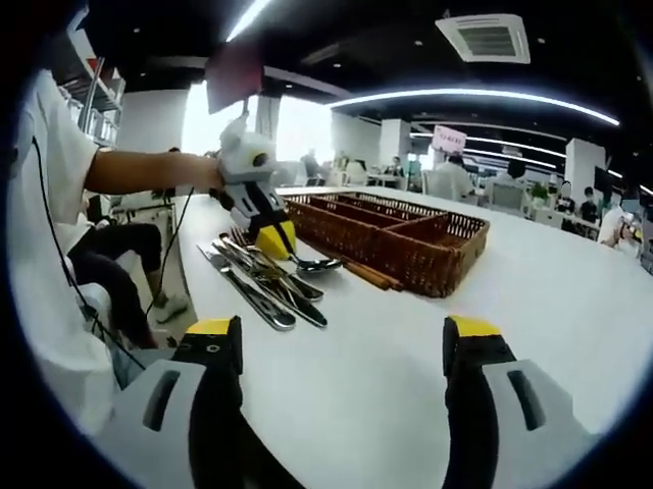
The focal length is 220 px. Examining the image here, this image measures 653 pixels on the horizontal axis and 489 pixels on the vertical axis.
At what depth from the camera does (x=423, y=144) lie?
473.8cm

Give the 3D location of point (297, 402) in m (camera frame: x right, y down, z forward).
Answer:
(-0.022, 0.095, 0.087)

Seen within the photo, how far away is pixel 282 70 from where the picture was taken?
3.126m

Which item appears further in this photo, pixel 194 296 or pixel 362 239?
pixel 362 239

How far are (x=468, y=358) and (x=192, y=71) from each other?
4598 millimetres

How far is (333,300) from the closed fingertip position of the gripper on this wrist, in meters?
0.067

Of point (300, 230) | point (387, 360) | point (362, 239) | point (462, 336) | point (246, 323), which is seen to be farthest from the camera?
point (300, 230)

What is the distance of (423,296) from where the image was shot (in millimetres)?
203

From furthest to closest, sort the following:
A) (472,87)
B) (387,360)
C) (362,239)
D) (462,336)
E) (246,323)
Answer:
(472,87) → (362,239) → (246,323) → (387,360) → (462,336)

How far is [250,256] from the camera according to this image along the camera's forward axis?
0.846 ft

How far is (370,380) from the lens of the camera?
10.6cm

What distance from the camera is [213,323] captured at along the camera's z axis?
0.292ft

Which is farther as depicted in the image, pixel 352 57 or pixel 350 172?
pixel 350 172

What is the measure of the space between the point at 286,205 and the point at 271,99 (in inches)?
173.02

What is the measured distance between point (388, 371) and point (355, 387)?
0.025 meters

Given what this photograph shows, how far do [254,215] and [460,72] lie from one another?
351.1cm

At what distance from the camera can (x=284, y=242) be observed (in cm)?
27.9

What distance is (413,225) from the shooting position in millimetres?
301

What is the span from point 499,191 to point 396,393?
2471mm

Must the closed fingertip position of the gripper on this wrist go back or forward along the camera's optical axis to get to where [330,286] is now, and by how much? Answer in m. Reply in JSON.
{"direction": "forward", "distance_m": 0.087}

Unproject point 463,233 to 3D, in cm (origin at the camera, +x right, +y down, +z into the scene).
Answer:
(25.6, 1.3, 38.5)

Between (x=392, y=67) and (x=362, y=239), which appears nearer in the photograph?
(x=362, y=239)

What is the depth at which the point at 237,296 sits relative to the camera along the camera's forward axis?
0.576 ft

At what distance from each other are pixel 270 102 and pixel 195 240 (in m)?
4.443

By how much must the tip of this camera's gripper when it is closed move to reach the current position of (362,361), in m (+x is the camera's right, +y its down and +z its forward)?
(0.006, 0.033, -0.005)

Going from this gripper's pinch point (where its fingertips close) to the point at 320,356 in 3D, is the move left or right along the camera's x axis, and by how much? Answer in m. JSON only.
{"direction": "left", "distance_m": 0.022}

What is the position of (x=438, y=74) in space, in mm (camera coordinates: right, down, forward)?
(1572, -2379, 2472)
